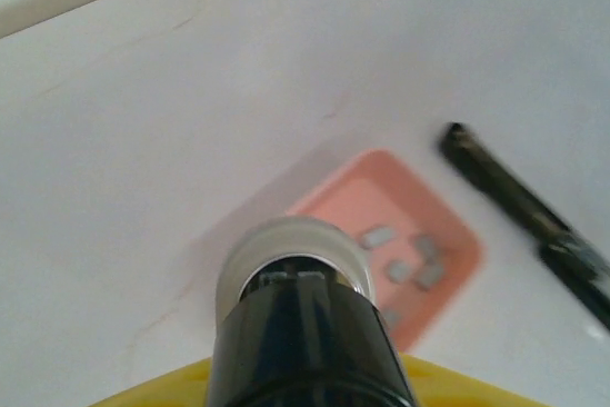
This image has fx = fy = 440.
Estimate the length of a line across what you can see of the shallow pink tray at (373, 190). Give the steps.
Real size ≈ 13.5 cm
Edge pixels: (339, 170), (446, 303)
Size in pixels = √((446 - 339)² + (303 - 170)²) = 171 px
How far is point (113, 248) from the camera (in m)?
0.333
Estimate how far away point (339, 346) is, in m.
0.061
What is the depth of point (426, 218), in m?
0.372
